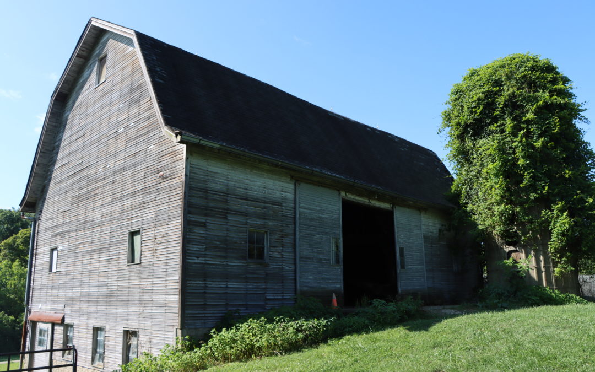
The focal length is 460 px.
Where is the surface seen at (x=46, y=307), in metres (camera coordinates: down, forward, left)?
(4.46, 16.73, 9.24)

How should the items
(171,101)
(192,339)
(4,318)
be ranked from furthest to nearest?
(4,318) → (171,101) → (192,339)

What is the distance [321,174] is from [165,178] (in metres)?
4.92

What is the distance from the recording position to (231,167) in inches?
503

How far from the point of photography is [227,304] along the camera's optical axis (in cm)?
1190

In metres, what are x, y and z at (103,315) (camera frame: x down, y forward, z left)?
(3.84, 13.51, 5.75)

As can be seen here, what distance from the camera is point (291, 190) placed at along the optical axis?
14266mm

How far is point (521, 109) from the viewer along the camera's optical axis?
59.3 feet

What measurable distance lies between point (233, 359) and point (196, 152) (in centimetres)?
526

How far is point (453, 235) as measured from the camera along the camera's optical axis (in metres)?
21.0

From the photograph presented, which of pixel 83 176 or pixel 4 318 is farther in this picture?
pixel 4 318

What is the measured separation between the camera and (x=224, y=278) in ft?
39.3

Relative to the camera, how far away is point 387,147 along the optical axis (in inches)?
914

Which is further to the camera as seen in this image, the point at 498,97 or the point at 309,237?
the point at 498,97

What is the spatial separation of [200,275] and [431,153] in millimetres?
20052

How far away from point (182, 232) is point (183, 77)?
5766 mm

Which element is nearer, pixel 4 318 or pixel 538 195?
pixel 538 195

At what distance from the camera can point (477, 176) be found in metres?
19.2

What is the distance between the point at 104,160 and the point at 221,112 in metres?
4.39

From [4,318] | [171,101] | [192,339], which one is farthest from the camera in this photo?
[4,318]

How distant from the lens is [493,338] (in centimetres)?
924

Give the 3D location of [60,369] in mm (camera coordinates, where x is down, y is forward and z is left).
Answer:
(6136, 15227, 7914)

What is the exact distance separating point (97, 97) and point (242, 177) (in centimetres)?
725
